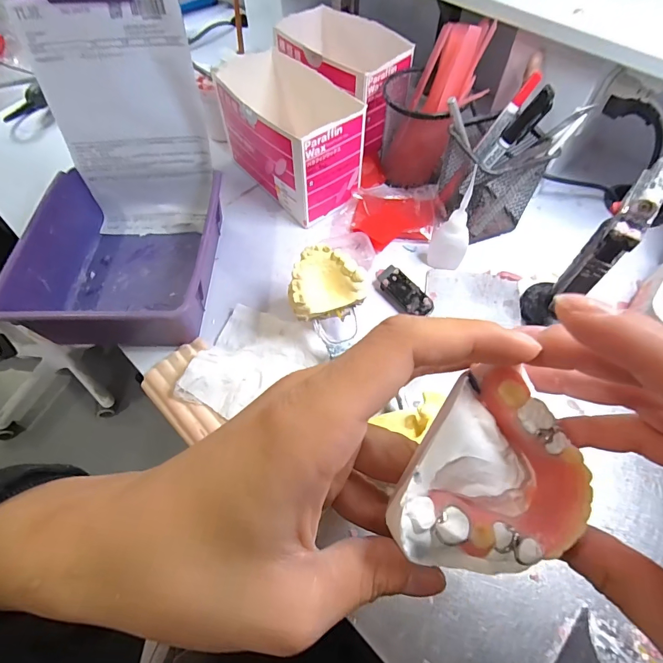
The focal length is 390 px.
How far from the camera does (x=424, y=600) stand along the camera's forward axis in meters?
0.262

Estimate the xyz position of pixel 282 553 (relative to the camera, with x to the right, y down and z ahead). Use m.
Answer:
(-0.014, 0.062, 0.110)

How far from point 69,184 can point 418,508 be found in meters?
0.447

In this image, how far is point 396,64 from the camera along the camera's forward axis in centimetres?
42.2

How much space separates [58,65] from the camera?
0.335 metres

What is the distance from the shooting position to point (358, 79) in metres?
0.411

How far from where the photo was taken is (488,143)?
39.0 centimetres

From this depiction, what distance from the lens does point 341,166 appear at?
404 millimetres

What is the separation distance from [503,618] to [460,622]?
0.029 meters

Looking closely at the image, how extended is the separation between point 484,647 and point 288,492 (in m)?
0.241

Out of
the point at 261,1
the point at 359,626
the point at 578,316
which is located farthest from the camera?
the point at 261,1

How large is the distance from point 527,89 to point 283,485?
413 mm

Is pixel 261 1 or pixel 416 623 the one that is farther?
pixel 261 1

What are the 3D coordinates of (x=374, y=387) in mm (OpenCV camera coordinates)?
(12, 16, 110)

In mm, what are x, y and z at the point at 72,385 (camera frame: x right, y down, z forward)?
(-829, 174, 1258)

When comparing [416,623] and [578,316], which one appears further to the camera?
[416,623]

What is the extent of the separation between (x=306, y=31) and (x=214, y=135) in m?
0.175

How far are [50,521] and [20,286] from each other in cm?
28.5

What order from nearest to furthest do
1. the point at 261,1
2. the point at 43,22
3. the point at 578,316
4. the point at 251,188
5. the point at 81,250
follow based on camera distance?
the point at 578,316 → the point at 43,22 → the point at 81,250 → the point at 251,188 → the point at 261,1

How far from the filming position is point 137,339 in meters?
0.367

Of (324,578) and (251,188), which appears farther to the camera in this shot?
(251,188)

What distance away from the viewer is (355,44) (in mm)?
494

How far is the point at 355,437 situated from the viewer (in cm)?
11.0
